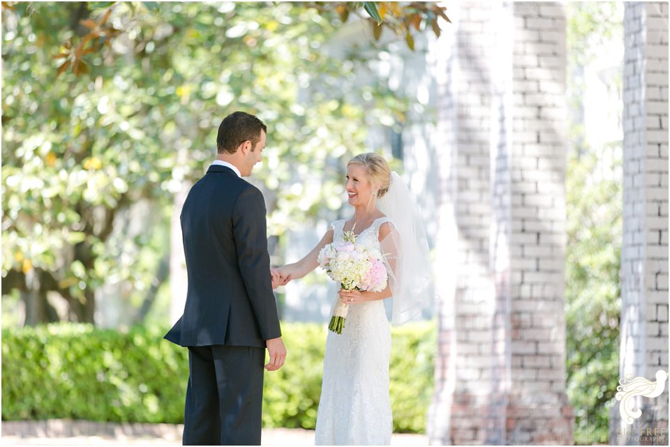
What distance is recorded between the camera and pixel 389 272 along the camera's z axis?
1252 cm

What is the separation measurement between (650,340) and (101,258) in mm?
9762

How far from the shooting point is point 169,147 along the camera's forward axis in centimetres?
2570

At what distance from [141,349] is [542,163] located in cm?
791

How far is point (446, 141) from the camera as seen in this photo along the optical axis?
67.4 ft

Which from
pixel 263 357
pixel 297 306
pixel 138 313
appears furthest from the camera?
pixel 138 313

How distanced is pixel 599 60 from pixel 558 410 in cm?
860

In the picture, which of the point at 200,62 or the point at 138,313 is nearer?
the point at 200,62

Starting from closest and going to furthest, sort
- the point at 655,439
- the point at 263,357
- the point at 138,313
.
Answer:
the point at 263,357
the point at 655,439
the point at 138,313

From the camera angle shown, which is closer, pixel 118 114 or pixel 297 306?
pixel 118 114

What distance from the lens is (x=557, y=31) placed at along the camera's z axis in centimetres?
1883

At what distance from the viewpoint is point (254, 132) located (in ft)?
35.4

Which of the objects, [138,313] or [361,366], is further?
[138,313]

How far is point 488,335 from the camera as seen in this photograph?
65.3 ft

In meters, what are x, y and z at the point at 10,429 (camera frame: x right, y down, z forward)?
(-4.05, 2.57, 24.52)

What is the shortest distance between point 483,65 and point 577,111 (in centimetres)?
638

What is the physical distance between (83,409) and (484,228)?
692 cm

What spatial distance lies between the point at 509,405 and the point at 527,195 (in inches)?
78.6

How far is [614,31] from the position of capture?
84.7 feet

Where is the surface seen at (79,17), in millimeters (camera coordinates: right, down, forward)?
(-3267, -2646, 25125)

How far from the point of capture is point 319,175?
25000 millimetres

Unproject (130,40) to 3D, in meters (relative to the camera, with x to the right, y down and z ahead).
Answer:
(-2.77, -2.48, 26.66)

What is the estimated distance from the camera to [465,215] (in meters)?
20.2
